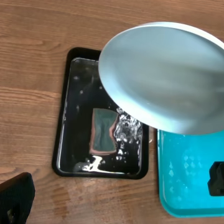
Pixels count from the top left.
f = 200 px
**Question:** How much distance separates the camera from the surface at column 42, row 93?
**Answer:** 448 mm

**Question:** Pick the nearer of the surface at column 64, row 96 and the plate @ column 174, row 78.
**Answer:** the plate @ column 174, row 78

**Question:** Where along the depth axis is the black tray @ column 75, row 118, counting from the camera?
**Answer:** 436 mm

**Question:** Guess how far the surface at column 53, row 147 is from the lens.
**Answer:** 419 mm

